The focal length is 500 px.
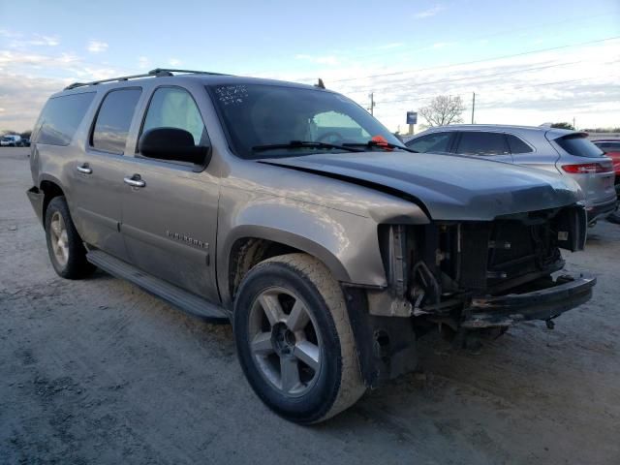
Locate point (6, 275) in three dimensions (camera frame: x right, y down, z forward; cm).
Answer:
(-336, 48, 551)

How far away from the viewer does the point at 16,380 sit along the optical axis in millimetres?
3230

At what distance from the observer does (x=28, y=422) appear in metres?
2.76

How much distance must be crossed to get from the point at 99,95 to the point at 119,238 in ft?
4.78

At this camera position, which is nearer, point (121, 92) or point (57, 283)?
point (121, 92)

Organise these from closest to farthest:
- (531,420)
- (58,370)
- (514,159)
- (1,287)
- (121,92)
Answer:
(531,420), (58,370), (121,92), (1,287), (514,159)

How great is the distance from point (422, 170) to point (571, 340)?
2102 millimetres

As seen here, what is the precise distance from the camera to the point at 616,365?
342 centimetres

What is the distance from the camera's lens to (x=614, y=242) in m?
7.69

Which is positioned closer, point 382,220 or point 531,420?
point 382,220

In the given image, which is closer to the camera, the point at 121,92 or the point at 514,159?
the point at 121,92

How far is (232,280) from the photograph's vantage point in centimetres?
315

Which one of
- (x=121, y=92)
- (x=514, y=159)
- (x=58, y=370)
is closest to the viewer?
(x=58, y=370)

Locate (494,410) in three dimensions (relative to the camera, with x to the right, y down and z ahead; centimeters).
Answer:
(107, 103, 289)

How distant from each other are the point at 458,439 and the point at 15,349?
3.15m

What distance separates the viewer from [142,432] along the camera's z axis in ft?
8.80

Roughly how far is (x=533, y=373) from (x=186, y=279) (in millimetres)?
2460

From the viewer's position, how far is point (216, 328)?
407 centimetres

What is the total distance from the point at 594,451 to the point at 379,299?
1.36 m

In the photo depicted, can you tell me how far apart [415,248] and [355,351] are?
58 centimetres

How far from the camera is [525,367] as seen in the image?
3404 mm

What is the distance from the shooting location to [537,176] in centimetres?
293

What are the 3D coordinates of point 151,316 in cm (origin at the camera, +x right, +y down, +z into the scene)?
(-138, 73, 434)
